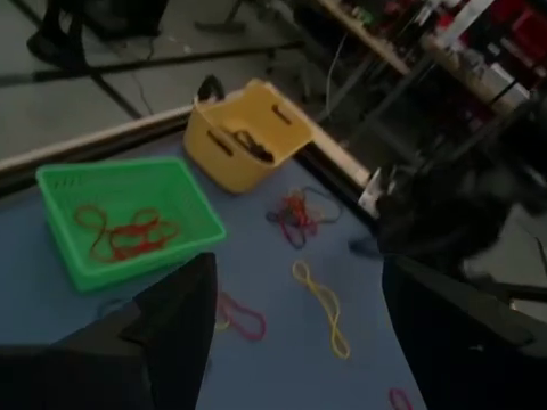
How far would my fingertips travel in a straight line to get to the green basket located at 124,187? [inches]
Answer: Approximately 13.2 inches
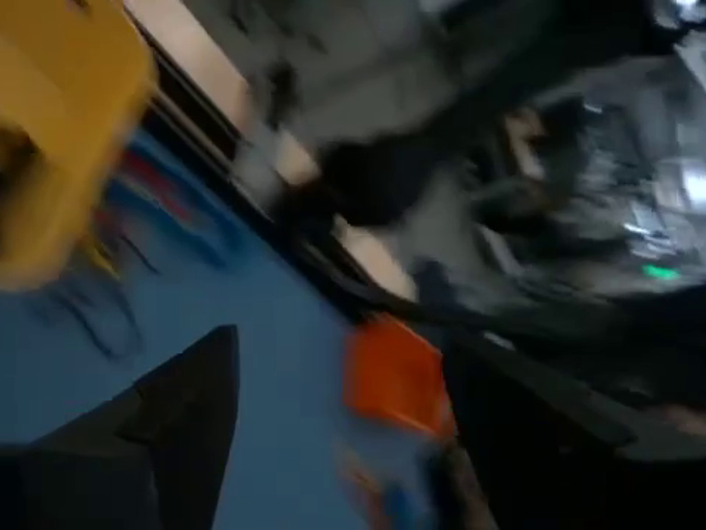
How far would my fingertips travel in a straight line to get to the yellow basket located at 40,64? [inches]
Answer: Approximately 12.3 inches
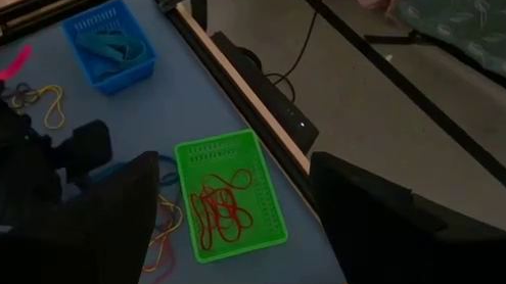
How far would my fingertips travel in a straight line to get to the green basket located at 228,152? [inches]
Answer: Approximately 15.1 inches
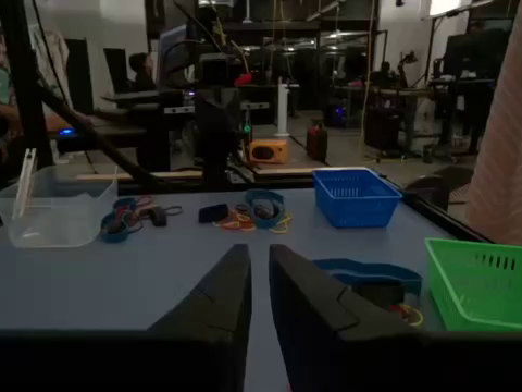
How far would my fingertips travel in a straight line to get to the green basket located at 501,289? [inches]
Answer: Approximately 16.2 inches
